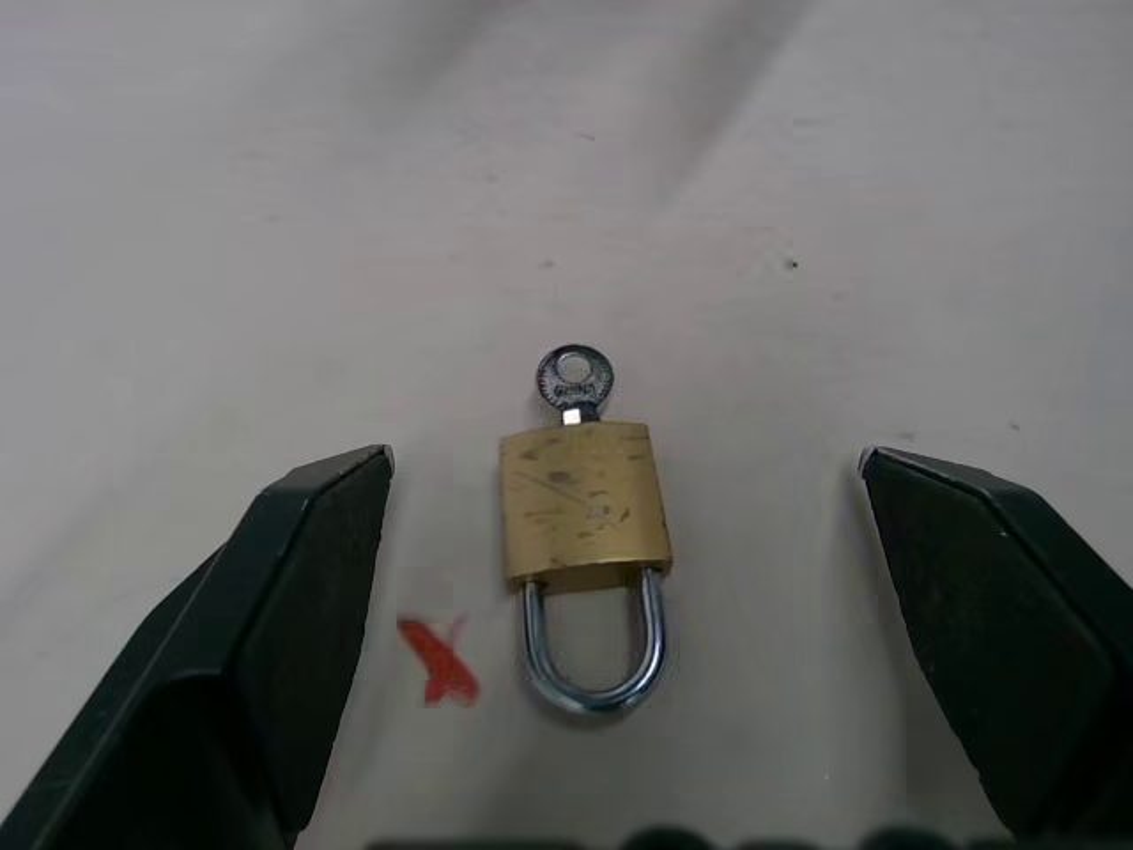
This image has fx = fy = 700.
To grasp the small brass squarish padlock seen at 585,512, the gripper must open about 22 mm.
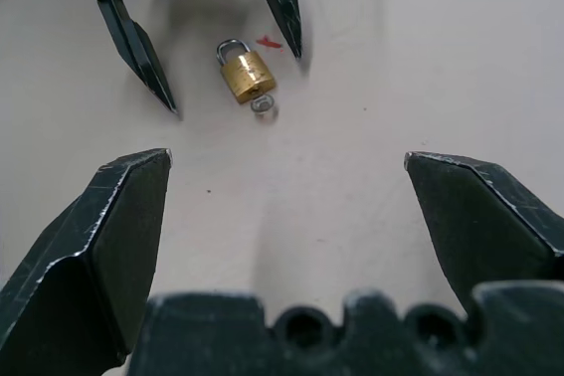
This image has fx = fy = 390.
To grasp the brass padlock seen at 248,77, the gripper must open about 22 mm.
